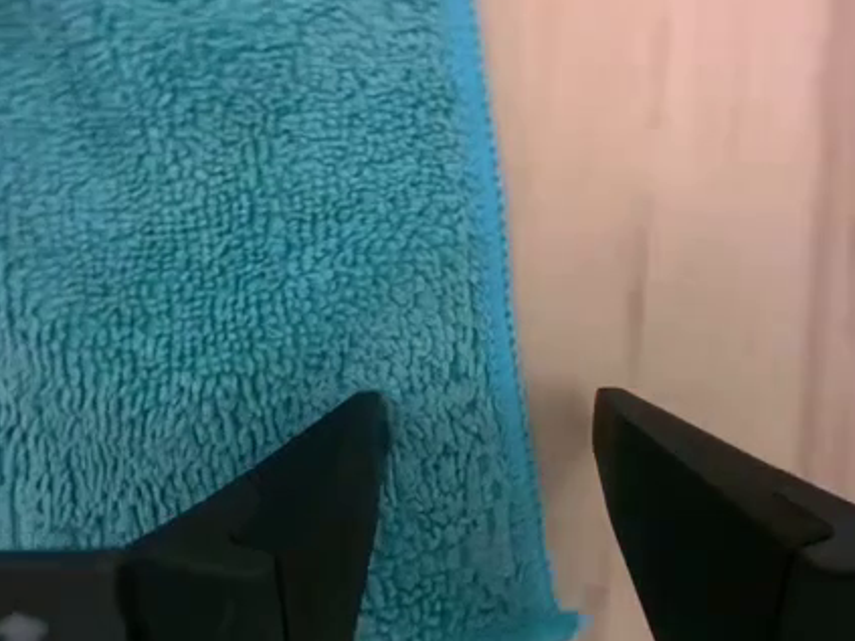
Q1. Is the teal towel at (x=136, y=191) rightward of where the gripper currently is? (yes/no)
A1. no

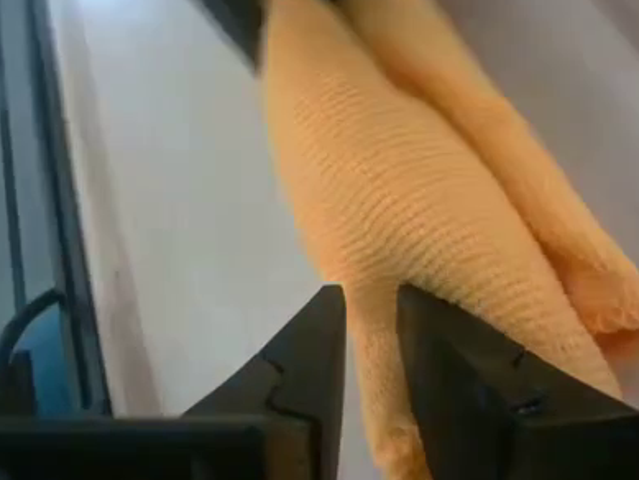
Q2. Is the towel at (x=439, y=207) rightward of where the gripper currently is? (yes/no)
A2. yes

